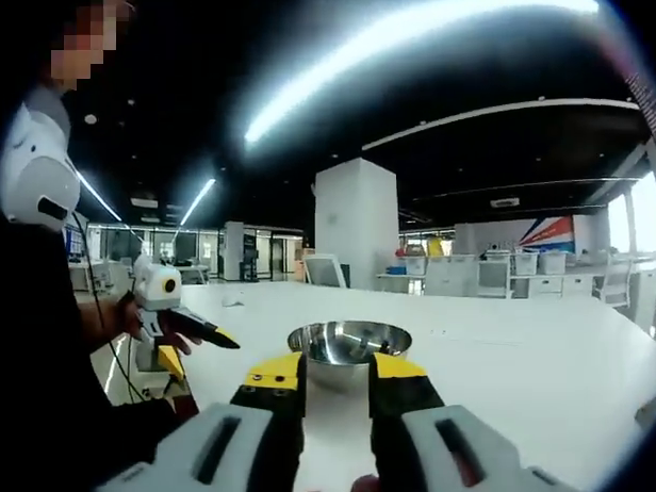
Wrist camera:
Question: How much distance separates the camera from point (334, 354)? Round it. Tell me briefly.
Answer: Seen from the camera, point (334, 354) lies at a depth of 14in.

Question: Work out which of point (498, 364) and point (367, 298) is closer to the camera. Tell me briefly.
Answer: Depth-wise, of point (498, 364) and point (367, 298), the nearer is point (498, 364).

Question: Please report the distance between the lens and point (197, 160). Round it. Tell me briefly.
Answer: Point (197, 160) is at a depth of 131in.

